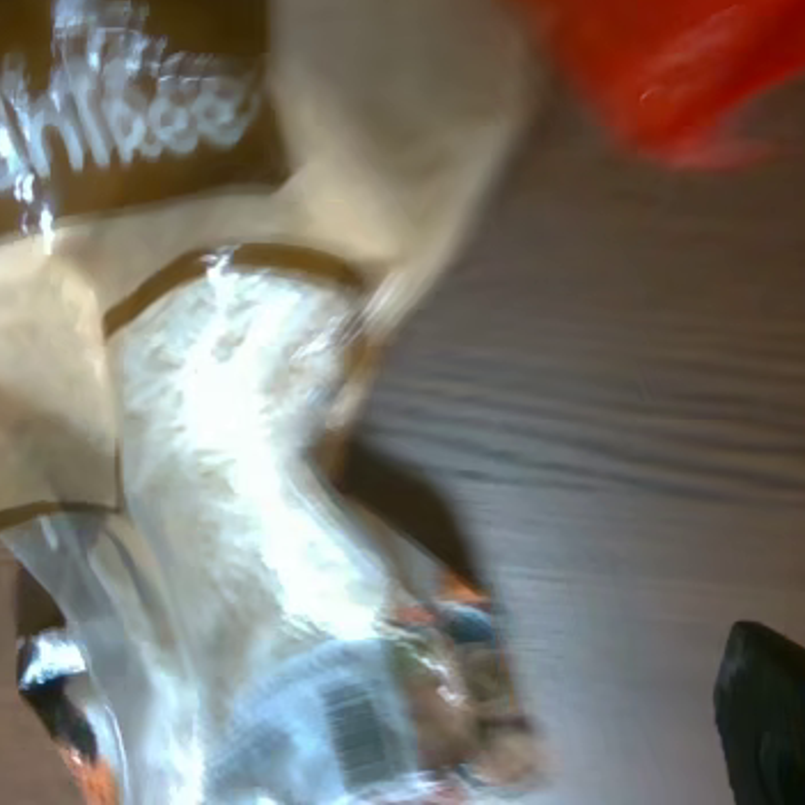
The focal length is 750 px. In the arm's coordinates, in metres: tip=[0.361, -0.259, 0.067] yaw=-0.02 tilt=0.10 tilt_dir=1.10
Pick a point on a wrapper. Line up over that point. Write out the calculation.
Wrapper: pixel (106, 193)
Spot straight below the gripper: (327, 489)
Offset right in the image ≈ -0.034 m
Offset up in the image ≈ 0.055 m
Image right, in the arm's axes = (cos(yaw), sin(yaw)) = (cos(-0.02), sin(-0.02)) = (1.000, -0.020)
Image up, in the arm's axes = (-sin(yaw), cos(yaw)) = (0.020, 1.000)
Move = offset right · image right + offset up · image up = -0.034 · (1.000, -0.020) + 0.055 · (0.020, 1.000) = (-0.033, 0.056) m
Goal = tip + move = (0.361, -0.259) + (-0.033, 0.056) = (0.328, -0.203) m
Distance to move = √((-0.033)² + 0.056²) = 0.065 m
Lined up to begin with (within 0.02 m)? 0.065 ≥ 0.02, so no
